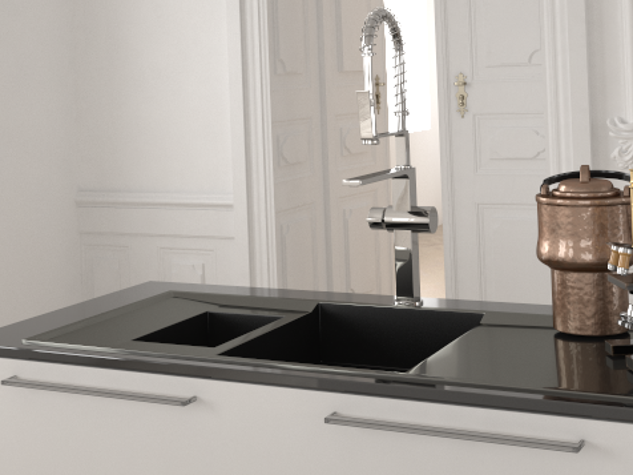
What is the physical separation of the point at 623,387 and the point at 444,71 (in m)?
3.70

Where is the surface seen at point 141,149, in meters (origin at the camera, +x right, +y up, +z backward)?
(-0.81, 0.40, -5.42)

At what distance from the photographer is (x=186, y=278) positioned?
5.38m

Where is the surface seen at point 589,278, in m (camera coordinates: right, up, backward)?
(0.46, -0.07, -2.02)

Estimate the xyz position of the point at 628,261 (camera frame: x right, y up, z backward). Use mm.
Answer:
(470, -33, -1820)

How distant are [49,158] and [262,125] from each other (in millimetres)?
1041

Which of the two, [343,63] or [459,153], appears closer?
[459,153]

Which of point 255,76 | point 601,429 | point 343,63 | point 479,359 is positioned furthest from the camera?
point 343,63

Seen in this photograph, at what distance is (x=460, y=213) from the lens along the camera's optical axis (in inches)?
212

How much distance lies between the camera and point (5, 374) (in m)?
2.09

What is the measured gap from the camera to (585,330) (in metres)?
2.04

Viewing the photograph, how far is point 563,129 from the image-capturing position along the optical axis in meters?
4.54

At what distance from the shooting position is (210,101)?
206 inches

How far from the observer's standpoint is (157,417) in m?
1.96

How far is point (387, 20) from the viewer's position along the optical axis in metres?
2.22

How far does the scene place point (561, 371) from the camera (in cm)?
183

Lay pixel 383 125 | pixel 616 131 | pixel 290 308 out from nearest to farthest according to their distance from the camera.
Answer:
1. pixel 290 308
2. pixel 616 131
3. pixel 383 125

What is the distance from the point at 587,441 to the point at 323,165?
4078mm

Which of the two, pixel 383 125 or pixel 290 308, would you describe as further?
pixel 383 125

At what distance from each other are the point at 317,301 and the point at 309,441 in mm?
565

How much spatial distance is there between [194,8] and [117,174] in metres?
0.88

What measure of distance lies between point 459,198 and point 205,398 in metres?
3.58

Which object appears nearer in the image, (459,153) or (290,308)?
(290,308)
